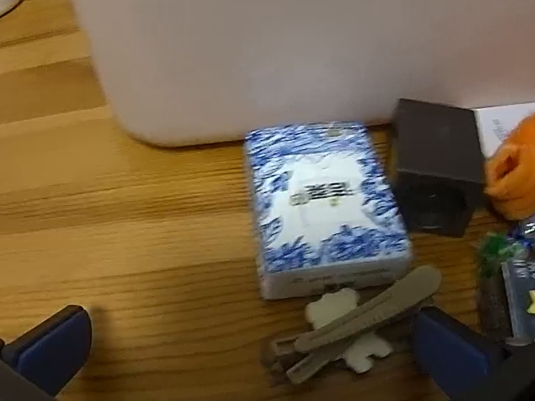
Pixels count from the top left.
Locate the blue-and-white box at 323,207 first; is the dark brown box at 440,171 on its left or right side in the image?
right
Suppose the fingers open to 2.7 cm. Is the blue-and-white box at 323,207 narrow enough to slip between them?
no
